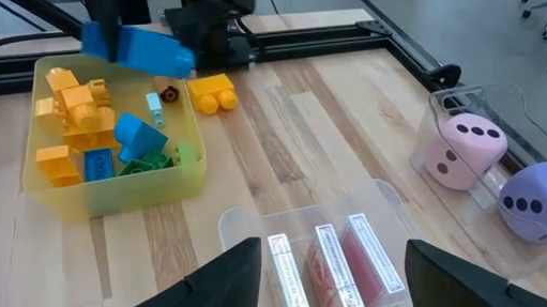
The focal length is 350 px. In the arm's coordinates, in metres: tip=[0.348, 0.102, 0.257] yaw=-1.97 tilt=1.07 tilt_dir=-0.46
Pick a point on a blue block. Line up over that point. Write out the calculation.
Blue block: at (136, 47)
Going straight down, the gripper lands: below the image
Gap right in the image: about -0.148 m
Gap up in the image: about 0.236 m
Image right, in the arm's axes = (cos(yaw), sin(yaw)) = (cos(-1.97), sin(-1.97)) = (-0.389, -0.921)
Image up, in the arm's axes = (-sin(yaw), cos(yaw)) = (0.921, -0.389)
Move = gap right * image right + gap up * image up = -0.148 * (-0.389, -0.921) + 0.236 * (0.921, -0.389) = (0.275, 0.045) m
Target = tip + move = (0.348, 0.102) + (0.275, 0.045) = (0.623, 0.147) m
Distance to move = sqrt(0.275^2 + 0.045^2) = 0.279 m
Lined up before the move (within 0.02 m)? 0.279 >= 0.02, so no
